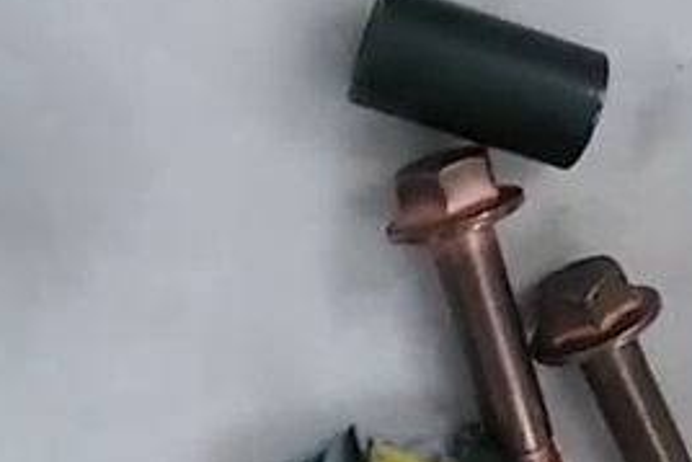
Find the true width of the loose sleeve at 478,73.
18 mm.

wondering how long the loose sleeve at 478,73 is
36 mm.

